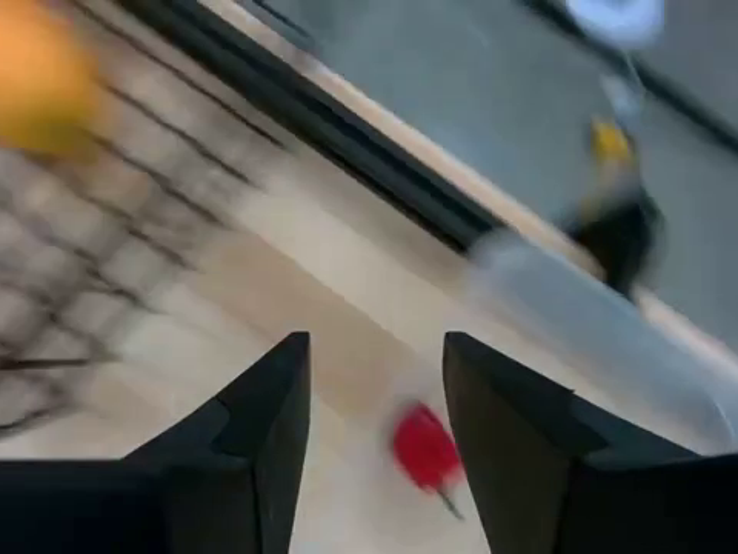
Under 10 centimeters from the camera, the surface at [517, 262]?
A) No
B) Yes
A
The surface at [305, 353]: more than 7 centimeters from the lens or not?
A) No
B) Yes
B
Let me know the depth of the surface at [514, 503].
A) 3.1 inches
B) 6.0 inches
A
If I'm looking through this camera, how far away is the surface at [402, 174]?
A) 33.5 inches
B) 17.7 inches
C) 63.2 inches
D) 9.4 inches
D
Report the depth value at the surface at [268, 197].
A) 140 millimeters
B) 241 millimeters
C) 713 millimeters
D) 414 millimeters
B
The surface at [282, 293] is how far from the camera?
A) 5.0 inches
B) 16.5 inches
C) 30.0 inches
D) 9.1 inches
D
